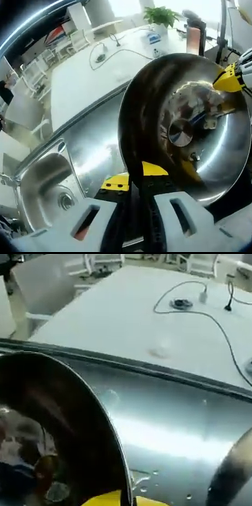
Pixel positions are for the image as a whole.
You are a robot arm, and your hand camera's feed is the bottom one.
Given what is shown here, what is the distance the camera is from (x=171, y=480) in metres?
0.23

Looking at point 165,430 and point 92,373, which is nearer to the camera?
point 165,430

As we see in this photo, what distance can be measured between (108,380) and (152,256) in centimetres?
584.8

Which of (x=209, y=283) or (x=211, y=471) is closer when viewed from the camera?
(x=211, y=471)

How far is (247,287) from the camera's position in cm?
330.4

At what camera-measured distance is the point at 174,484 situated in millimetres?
227

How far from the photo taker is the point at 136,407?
1.048 ft

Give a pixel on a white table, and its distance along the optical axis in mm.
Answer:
(144,321), 616 mm

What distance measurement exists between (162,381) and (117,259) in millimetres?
2842

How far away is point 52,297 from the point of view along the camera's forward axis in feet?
3.90

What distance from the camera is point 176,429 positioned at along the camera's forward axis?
29.0cm

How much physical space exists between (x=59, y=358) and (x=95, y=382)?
11.8cm

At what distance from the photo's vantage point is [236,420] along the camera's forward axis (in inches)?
11.90

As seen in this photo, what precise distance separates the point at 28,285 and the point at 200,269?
234.7 cm

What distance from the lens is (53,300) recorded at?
3.952 feet

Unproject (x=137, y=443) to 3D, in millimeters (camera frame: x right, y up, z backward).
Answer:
(17, -94, -273)

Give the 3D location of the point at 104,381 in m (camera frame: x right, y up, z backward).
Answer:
(-0.039, -0.003, -0.359)

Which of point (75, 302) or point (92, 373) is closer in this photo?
point (92, 373)
